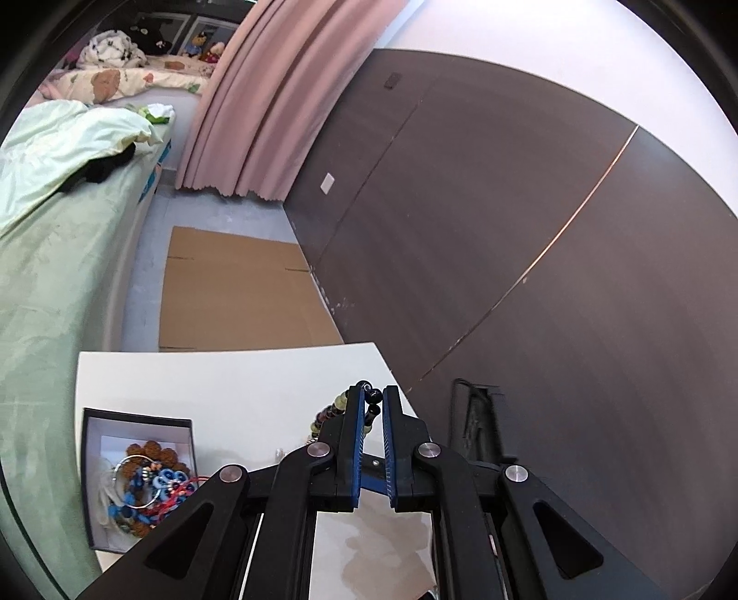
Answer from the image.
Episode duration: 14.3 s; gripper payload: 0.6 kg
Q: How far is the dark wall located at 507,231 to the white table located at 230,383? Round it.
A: 69 cm
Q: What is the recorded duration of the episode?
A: The recorded duration of the episode is 14.3 s.
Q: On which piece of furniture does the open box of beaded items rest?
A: On the white table
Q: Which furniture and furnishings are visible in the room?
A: A bed, a white table and pink curtains
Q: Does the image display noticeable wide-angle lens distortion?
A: Yes, the image shows noticeable wide-angle distortion, with curved lines and dark rounded corners.
